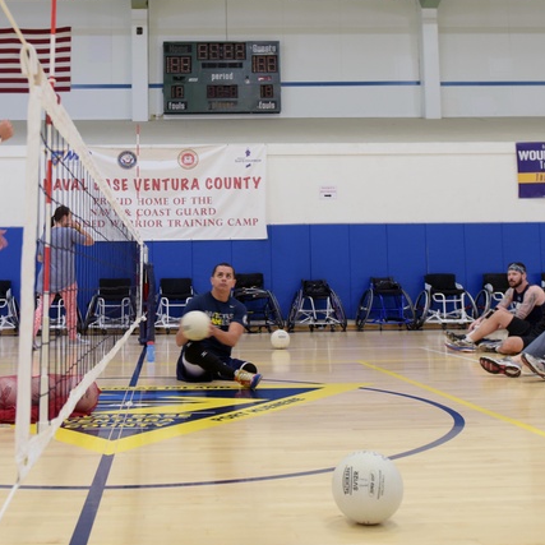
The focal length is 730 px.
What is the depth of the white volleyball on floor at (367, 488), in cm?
262.3
